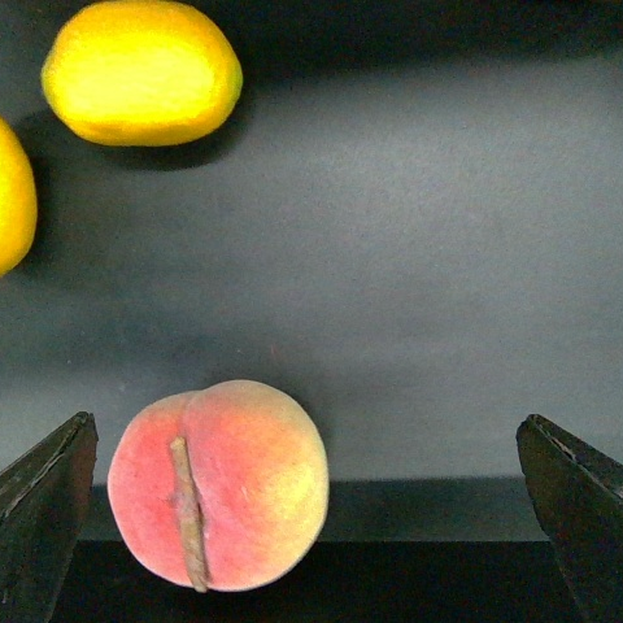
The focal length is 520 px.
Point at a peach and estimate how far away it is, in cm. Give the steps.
Pixel: (217, 483)
Endpoints: (115, 518), (327, 462)
Size in pixels = √((327 − 115)² + (518 − 462)²) = 219 px
Actual size ≈ 7.9 cm
Distance from the camera = focal length × actual size ÷ size in pixels = 520 × 7.9 ÷ 219 = 18.8 cm
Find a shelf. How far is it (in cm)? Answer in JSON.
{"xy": [454, 260], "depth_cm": 22.4}
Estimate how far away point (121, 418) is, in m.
0.25
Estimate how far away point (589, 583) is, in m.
0.08
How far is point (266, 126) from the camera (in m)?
0.23
